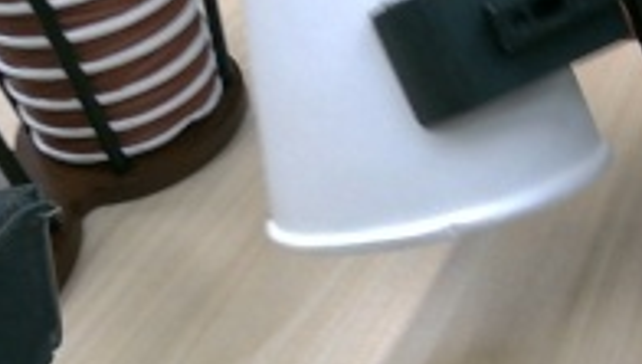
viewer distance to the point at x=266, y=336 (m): 0.236
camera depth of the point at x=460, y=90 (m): 0.124
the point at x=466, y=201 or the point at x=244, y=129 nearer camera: point at x=466, y=201
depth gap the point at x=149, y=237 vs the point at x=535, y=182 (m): 0.140
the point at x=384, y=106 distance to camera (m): 0.140
